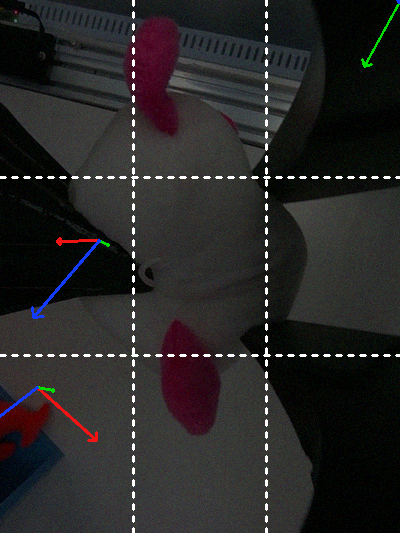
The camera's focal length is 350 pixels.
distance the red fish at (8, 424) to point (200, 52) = 58 cm
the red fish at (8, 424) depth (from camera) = 48 cm
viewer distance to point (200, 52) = 46 cm
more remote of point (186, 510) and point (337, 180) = Point (186, 510)
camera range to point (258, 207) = 11 cm
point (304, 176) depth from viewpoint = 9 cm
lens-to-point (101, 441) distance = 51 cm
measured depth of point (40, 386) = 52 cm
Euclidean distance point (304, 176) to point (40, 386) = 54 cm
